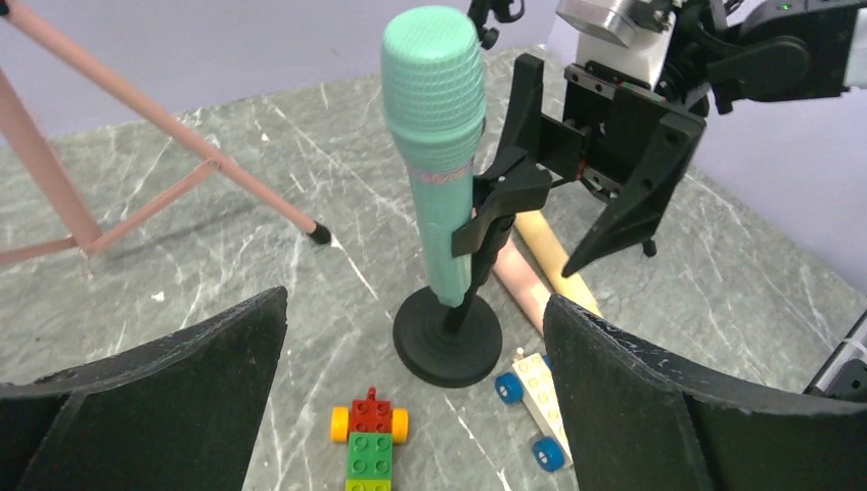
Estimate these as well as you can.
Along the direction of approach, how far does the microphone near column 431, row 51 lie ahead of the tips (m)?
~0.078 m

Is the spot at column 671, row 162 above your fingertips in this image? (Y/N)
Y

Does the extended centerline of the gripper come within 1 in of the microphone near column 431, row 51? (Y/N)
N

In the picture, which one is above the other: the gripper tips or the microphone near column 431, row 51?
the microphone near column 431, row 51

